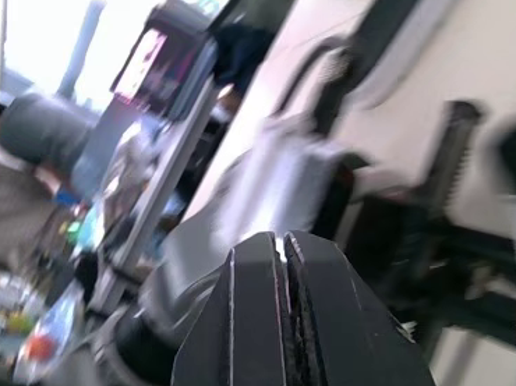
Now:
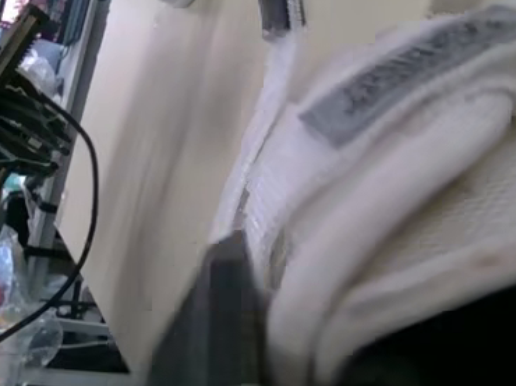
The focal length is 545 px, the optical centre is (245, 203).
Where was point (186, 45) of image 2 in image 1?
[362, 146]
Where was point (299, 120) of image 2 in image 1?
moved
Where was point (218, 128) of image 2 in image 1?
hidden
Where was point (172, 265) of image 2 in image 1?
hidden
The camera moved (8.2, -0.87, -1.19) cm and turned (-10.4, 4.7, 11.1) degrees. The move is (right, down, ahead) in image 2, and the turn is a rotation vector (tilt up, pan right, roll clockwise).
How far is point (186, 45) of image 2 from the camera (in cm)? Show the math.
Match in image 1: (362, 146)
Lens distortion: small
Corrected for the turn = (362, 146) rotated by (10.4, -4.7, -11.1) degrees = (297, 27)
Disparity in x = 297 - 186 = 111 px
Pixels from centre = 297 - 245 = 52 px
Depth = (focal length * move right - pixels from centre * move ahead) / disparity = (545 * 8.2 - 52 * (-1.19)) / 111 = (4469 - (-61.88)) / 111 = 4530.88 / 111 = 40.8 cm
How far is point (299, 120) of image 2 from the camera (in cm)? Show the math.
Match in image 1: it moved, so can't triangulate
Depth ≈ 8.0 cm
